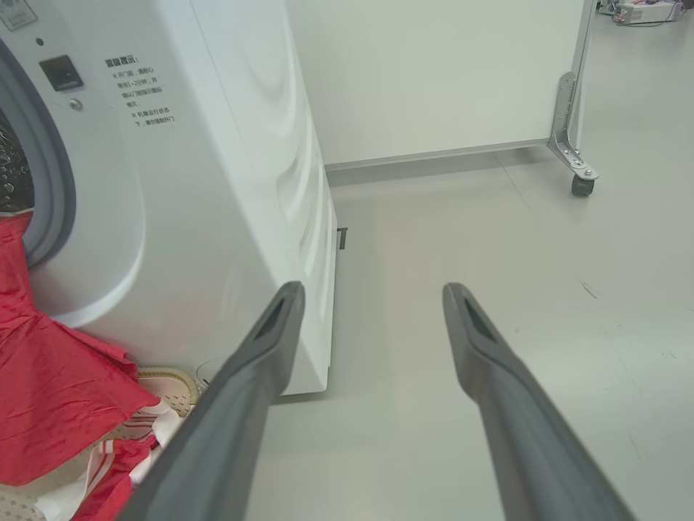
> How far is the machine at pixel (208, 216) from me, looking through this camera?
295 millimetres
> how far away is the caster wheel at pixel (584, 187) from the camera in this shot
759 millimetres
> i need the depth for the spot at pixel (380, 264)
721 millimetres
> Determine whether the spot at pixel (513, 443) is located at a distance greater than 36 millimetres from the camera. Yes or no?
Yes
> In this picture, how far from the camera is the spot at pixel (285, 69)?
528 millimetres
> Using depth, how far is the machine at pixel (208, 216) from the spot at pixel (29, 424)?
309 millimetres
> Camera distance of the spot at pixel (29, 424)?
356 millimetres
